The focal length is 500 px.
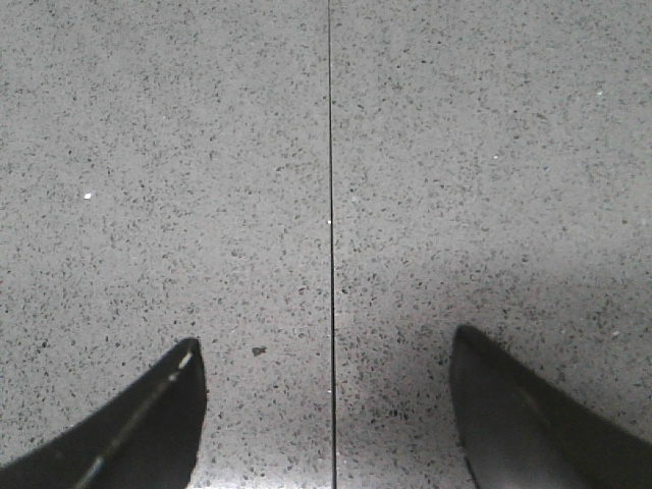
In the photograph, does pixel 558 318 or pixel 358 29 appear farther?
pixel 358 29

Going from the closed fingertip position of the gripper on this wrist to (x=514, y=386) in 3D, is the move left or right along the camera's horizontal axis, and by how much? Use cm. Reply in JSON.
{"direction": "right", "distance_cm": 2.9}

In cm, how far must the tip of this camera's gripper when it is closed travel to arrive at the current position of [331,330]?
15.3

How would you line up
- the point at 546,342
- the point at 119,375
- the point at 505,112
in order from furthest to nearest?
the point at 505,112, the point at 119,375, the point at 546,342

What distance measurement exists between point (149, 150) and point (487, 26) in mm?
230

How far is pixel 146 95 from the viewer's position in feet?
1.123

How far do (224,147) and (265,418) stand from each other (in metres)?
0.164

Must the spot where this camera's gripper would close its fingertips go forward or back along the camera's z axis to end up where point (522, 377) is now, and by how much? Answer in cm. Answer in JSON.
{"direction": "back", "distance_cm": 2.8}

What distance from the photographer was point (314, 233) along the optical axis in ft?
0.946

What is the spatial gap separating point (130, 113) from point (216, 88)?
2.36 inches

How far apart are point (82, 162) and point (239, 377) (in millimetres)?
178

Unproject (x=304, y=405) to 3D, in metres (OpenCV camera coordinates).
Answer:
(-0.010, 0.088, 0.256)

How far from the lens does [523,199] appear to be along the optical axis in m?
0.277

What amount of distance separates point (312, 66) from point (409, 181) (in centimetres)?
10.6

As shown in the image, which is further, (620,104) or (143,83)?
(143,83)

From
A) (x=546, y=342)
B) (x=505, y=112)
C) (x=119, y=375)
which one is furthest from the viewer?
(x=505, y=112)

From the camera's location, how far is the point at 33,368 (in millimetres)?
284

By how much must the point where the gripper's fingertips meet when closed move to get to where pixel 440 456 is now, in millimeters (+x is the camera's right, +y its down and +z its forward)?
(53, 74, 123)

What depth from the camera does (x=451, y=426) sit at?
243 millimetres

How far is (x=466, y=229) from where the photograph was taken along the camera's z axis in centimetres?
27.6

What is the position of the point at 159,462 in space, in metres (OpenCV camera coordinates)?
(-0.028, 0.039, 0.085)

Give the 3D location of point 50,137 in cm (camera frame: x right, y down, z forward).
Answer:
(-18.4, -6.5, 34.1)

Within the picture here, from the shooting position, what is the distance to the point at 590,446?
6.8 cm

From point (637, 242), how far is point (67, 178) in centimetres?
33.6

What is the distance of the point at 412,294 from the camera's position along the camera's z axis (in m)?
0.268

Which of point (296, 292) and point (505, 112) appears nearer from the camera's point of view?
point (296, 292)

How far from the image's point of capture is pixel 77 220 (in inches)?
12.38
